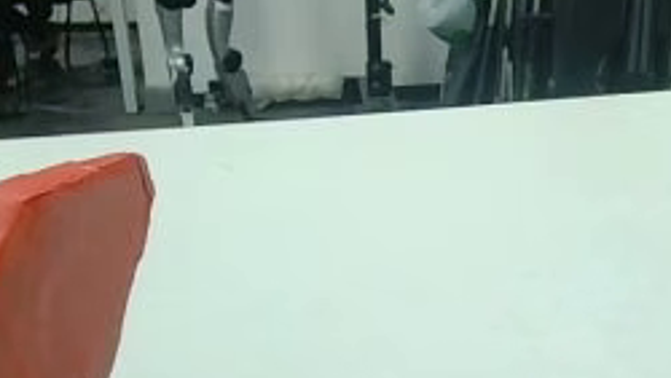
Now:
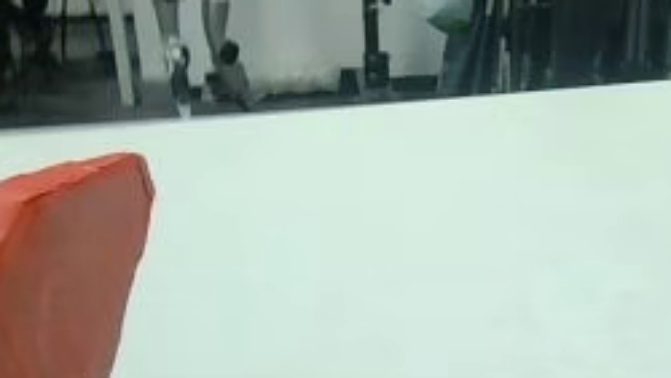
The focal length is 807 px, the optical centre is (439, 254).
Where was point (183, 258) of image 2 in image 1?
[184, 261]
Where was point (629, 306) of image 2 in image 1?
[630, 311]
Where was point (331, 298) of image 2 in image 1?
[331, 301]
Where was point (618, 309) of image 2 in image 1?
[619, 313]
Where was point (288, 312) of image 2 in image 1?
[288, 314]
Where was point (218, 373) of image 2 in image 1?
[217, 375]
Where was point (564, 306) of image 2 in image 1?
[565, 311]
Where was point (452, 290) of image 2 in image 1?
[452, 294]
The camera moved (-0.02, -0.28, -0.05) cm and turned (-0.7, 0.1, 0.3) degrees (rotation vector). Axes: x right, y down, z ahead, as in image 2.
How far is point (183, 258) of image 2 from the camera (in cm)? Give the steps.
In image 1: (184, 261)
Lens distortion: small
With the camera's turn undone = (184, 261) rotated by (0.7, -0.1, -0.3) degrees = (182, 252)
Shift in y = 252 − 258 = -6 px, too small to triangulate
Estimated depth ≈ 33.9 cm
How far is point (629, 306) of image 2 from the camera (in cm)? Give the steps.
In image 1: (630, 311)
Lens distortion: small
With the camera's turn undone = (630, 311) rotated by (0.7, -0.1, -0.3) degrees = (629, 300)
Shift in y = 300 − 306 = -6 px, too small to triangulate
Estimated depth ≈ 31.1 cm
